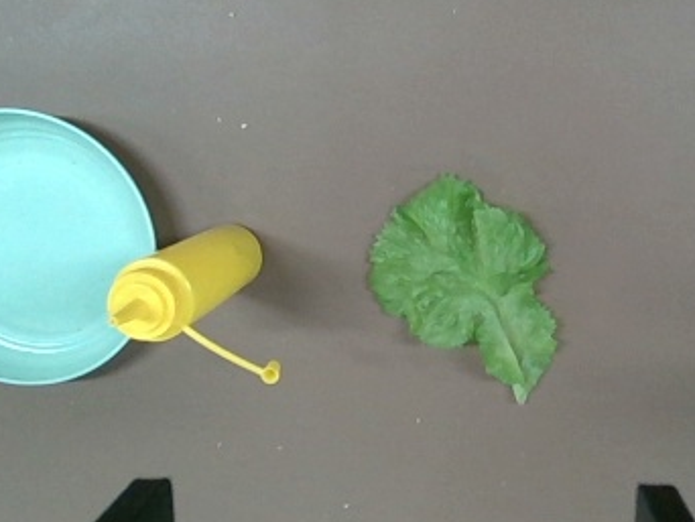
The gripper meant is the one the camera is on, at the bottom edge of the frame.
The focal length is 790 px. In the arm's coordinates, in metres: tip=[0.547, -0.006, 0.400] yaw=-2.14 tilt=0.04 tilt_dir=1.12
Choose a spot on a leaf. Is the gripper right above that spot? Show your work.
Leaf: pixel (456, 263)
Where the gripper would land: (465, 234)
Error right in the image ~ -0.006 m
Error up in the image ~ -0.020 m
Image right, in the arm's axes = (cos(yaw), sin(yaw)) = (cos(-2.14), sin(-2.14)) = (-0.539, -0.842)
Image up, in the arm's axes = (-sin(yaw), cos(yaw)) = (0.842, -0.539)
Move = error right * image right + error up * image up = -0.006 * (-0.539, -0.842) + (-0.020) * (0.842, -0.539) = (-0.014, 0.016) m
New position = tip + move = (0.547, -0.006) + (-0.014, 0.016) = (0.533, 0.010) m
Distance to move = sqrt((-0.014)**2 + 0.016**2) = 0.021 m
Lined up (within 0.02 m)? 0.021 >= 0.02, so no
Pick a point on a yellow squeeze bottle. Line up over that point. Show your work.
Yellow squeeze bottle: pixel (167, 289)
Where the gripper would land: (465, 234)
Error right in the image ~ -0.155 m
Error up in the image ~ -0.009 m
Image right, in the arm's axes = (cos(yaw), sin(yaw)) = (cos(-2.14), sin(-2.14)) = (-0.539, -0.842)
Image up, in the arm's axes = (-sin(yaw), cos(yaw)) = (0.842, -0.539)
Move = error right * image right + error up * image up = -0.155 * (-0.539, -0.842) + (-0.009) * (0.842, -0.539) = (0.076, 0.135) m
New position = tip + move = (0.547, -0.006) + (0.076, 0.135) = (0.623, 0.129) m
Distance to move = sqrt(0.076**2 + 0.135**2) = 0.155 m
Already lined up (within 0.02 m)? 0.155 >= 0.02, so no
